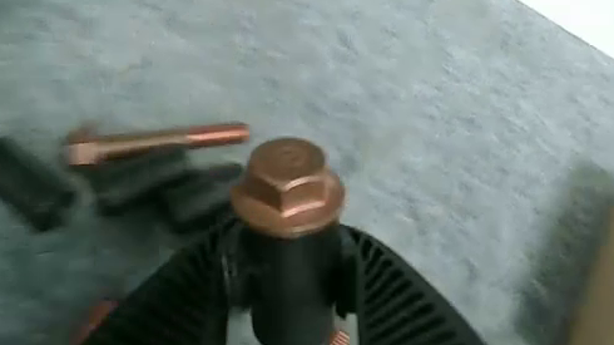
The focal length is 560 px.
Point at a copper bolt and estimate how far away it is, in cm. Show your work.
Position in the image: (85, 147)
Opposite edges: (65, 149), (243, 123)
Span in the image = √((243 - 65)² + (149 - 123)²) = 180 px
Real span ≈ 7.1 cm
Depth = focal length · real span / span in the image = 560 · 7.1 / 180 = 22.1 cm
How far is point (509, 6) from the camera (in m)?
0.42
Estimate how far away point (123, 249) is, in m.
0.20
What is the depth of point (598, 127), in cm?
35.6
